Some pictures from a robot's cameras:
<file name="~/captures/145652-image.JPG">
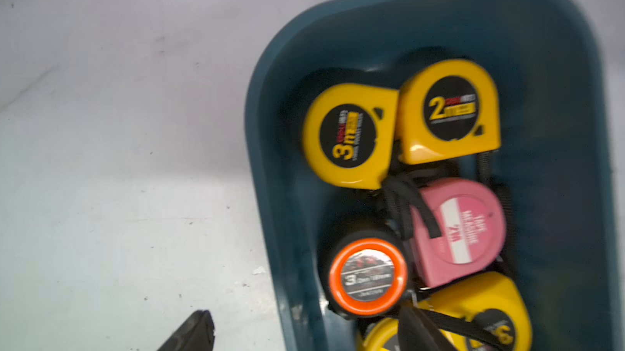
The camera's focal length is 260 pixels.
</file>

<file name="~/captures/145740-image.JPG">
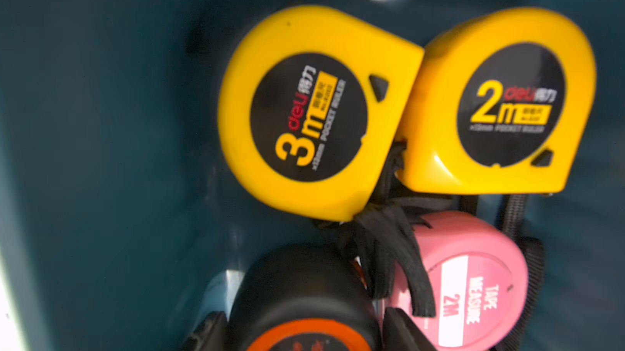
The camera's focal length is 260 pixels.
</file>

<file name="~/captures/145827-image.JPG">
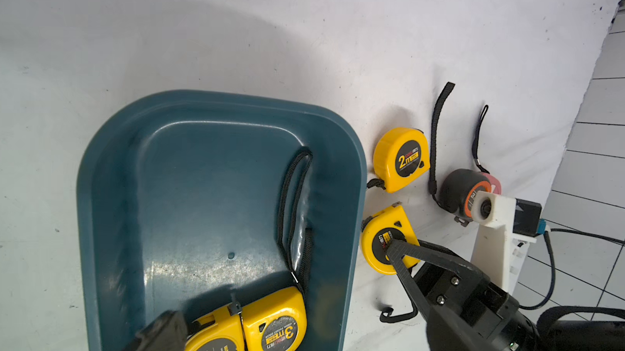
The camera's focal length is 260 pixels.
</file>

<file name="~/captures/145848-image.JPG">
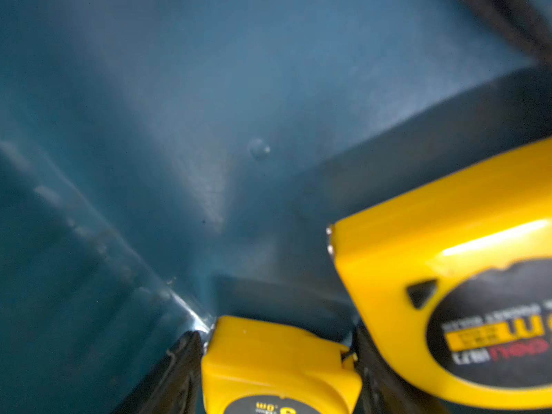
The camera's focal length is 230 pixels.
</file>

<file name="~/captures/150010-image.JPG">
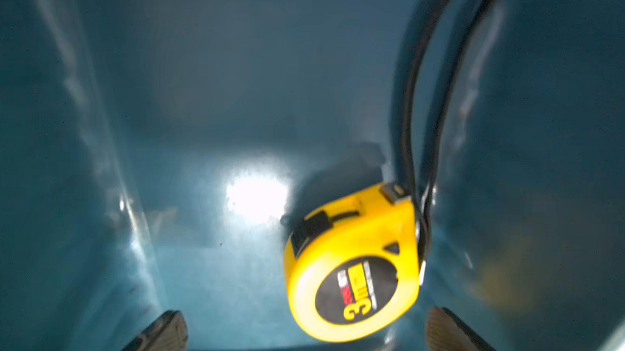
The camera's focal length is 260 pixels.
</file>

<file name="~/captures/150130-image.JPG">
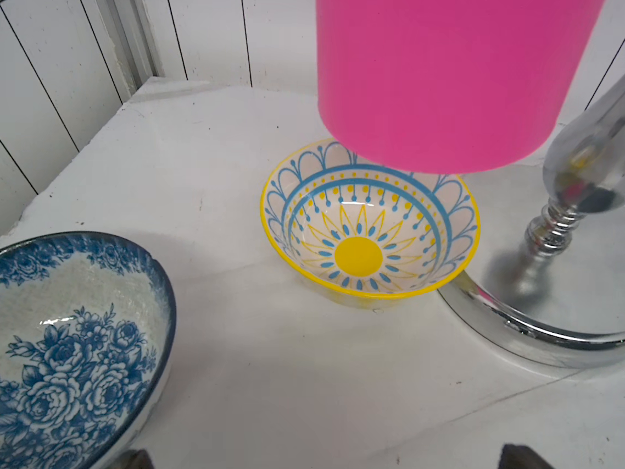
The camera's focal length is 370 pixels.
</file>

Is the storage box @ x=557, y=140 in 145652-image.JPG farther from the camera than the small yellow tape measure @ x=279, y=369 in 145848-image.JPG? Yep.
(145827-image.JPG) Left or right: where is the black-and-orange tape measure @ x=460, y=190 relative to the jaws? right
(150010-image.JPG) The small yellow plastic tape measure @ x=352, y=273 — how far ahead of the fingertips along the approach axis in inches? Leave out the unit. 0.3
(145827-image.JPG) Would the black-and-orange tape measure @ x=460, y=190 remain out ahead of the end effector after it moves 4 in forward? Yep.
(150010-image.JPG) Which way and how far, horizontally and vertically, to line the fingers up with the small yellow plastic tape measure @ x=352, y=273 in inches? right 0.9; up 0.5
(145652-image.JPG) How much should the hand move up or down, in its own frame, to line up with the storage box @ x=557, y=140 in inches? up 1.6
